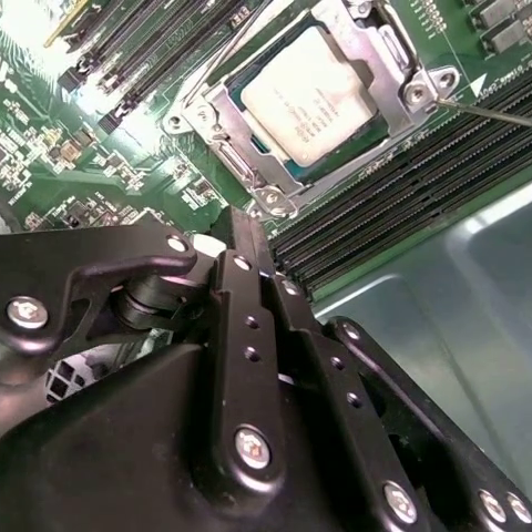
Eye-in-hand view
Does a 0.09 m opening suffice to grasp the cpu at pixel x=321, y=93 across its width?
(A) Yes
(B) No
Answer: A
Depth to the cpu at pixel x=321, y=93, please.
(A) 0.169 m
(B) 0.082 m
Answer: A
